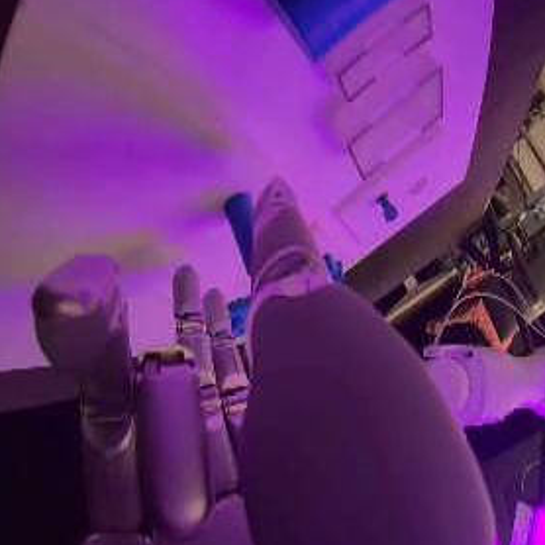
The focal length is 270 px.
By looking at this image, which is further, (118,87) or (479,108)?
(479,108)

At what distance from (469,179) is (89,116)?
0.426 metres

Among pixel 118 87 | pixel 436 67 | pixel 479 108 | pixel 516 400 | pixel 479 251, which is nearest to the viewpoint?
pixel 118 87

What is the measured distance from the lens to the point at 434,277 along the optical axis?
4.999ft

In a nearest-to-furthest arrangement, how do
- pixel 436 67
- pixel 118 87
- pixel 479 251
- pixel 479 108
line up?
pixel 118 87 → pixel 436 67 → pixel 479 108 → pixel 479 251

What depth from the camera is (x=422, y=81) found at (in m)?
0.122

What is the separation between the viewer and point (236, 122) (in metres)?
0.123

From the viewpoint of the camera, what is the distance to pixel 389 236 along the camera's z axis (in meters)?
0.346

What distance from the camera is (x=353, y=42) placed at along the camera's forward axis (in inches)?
4.31

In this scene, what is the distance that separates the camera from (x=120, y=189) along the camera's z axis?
11.4 cm

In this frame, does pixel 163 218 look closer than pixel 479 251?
Yes

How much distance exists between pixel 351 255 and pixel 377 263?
0.121 m

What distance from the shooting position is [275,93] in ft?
0.394

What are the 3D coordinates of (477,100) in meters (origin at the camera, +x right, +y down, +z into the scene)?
(0.176, -0.132, 0.178)

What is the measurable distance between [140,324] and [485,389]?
0.460 m

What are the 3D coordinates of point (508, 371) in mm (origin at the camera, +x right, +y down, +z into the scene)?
(393, 114, 316)

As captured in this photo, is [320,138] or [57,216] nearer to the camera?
[57,216]

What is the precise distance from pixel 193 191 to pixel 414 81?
130mm

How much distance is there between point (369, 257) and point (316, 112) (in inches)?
10.91

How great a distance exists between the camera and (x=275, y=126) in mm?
135

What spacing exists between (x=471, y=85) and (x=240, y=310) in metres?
0.270

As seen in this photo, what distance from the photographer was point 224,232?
0.585ft

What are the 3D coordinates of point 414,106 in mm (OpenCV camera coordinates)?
(82, -83, 136)
